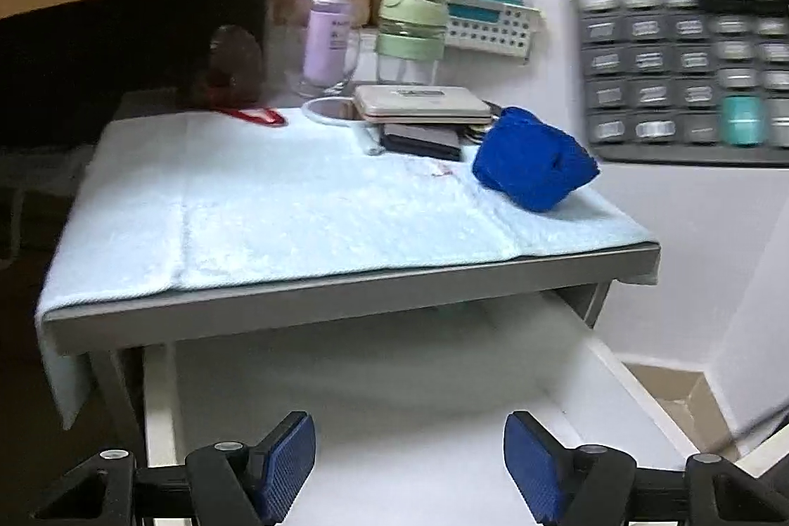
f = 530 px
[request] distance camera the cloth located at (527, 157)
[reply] 343 millimeters
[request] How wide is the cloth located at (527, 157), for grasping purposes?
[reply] 74 millimeters
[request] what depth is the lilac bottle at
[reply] 507 millimeters
